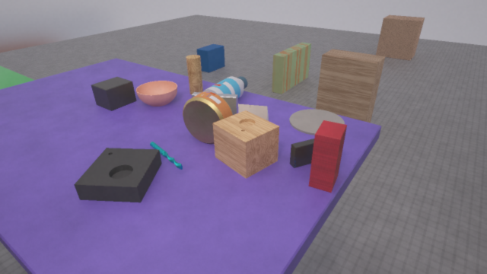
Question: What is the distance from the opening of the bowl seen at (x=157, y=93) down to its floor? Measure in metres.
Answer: 0.028

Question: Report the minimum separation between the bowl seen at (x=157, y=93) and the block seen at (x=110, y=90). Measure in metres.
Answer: 0.010

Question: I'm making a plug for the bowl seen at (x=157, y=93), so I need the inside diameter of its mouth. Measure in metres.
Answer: 0.085

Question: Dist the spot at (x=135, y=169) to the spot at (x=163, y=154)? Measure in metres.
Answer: 0.075

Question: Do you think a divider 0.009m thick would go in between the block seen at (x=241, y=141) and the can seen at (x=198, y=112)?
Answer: No

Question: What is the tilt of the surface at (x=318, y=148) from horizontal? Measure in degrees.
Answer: 90

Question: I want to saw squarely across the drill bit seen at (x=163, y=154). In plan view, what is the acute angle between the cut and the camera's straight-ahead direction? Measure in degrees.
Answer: 48

